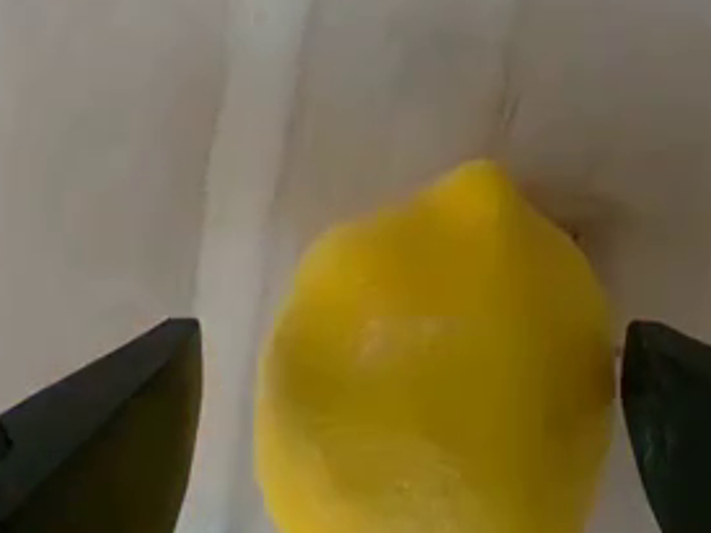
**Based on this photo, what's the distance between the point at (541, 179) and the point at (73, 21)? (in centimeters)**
8.2 cm

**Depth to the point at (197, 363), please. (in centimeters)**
10.3 cm

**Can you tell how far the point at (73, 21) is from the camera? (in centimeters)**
13.6 cm

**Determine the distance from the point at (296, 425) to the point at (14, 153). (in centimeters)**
7.6 cm

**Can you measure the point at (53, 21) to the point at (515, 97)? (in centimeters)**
7.7 cm

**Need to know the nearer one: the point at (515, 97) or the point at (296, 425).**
the point at (296, 425)

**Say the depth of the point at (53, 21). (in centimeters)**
13.6 cm

